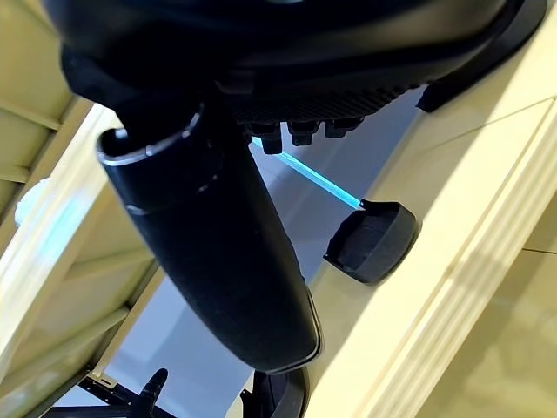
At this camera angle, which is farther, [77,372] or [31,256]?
[77,372]

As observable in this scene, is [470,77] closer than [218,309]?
No

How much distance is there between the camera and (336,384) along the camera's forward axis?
314 mm

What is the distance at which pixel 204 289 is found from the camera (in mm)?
62

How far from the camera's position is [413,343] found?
0.24 metres

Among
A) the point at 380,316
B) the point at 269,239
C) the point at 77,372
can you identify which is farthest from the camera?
the point at 77,372

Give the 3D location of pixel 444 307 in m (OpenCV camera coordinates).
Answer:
(0.155, 0.086, 0.242)

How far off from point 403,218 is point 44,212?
40.8 cm

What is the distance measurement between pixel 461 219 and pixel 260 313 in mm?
295

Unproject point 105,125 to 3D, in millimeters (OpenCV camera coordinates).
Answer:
(-167, -86, 260)

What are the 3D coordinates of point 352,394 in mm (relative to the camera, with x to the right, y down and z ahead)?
(80, 190, 277)

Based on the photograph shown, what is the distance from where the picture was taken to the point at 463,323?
0.24 metres

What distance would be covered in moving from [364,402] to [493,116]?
0.38m

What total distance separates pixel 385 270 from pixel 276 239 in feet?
1.01

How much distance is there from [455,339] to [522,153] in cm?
19.1

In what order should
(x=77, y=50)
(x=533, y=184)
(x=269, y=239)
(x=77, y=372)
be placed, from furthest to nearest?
(x=77, y=372), (x=533, y=184), (x=269, y=239), (x=77, y=50)

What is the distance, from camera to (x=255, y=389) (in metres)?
0.53

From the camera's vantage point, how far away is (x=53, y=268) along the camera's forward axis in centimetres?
26.2

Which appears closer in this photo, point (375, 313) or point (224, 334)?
point (224, 334)

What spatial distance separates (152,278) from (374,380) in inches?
24.21

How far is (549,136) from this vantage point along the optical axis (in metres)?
0.25

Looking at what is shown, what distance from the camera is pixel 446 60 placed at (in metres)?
0.05

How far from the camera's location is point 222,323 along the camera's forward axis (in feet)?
0.23
